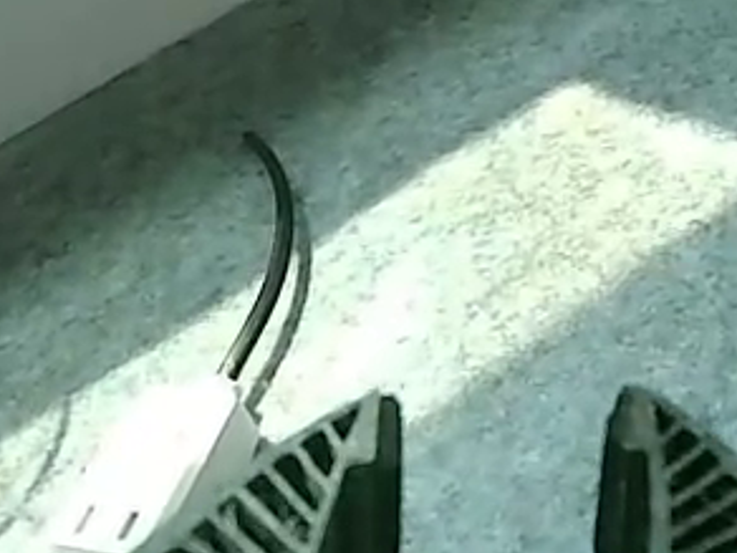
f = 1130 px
point (498, 488) depth ... 25 cm
point (223, 142) z-depth ... 40 cm
the outlet block located at (157, 483) distance to camera ... 26 cm
camera-nearest of point (622, 440) and point (309, 334) ... point (622, 440)
camera depth of point (574, 228) ... 30 cm
farther from viewpoint point (389, 44) vs point (649, 349) ... point (389, 44)
